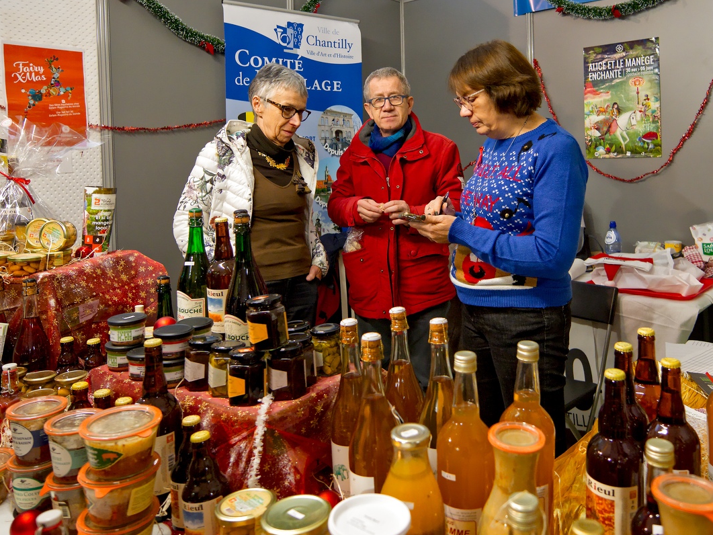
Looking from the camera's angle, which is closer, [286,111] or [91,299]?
[91,299]

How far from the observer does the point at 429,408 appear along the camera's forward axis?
1.15 m

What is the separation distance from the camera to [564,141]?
5.63 feet

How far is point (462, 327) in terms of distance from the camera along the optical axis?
2048 millimetres

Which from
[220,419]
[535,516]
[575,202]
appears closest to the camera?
[535,516]

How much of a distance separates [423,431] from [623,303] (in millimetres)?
2387

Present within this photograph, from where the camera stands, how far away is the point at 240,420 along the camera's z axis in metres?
1.16

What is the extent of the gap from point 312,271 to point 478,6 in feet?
8.84

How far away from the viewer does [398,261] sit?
2456mm

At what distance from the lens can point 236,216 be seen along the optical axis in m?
1.65

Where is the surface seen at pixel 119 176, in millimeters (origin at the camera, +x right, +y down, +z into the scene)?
(-1295, -513, 3427)

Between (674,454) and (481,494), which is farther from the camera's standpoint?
(481,494)

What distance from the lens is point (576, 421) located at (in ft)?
8.15

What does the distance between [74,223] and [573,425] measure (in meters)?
2.76

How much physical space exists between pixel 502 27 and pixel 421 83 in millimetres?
785

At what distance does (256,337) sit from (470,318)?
3.03 feet

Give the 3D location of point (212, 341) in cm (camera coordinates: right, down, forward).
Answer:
(-30, 16, 131)

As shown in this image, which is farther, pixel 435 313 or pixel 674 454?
pixel 435 313

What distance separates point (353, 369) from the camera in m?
1.15

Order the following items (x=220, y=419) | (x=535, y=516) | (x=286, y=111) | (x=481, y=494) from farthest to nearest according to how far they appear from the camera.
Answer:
(x=286, y=111) → (x=220, y=419) → (x=481, y=494) → (x=535, y=516)

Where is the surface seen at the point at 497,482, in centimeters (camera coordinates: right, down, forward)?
(19, 29, 77)

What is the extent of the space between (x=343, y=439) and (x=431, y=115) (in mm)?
3789

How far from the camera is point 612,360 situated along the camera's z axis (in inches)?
121
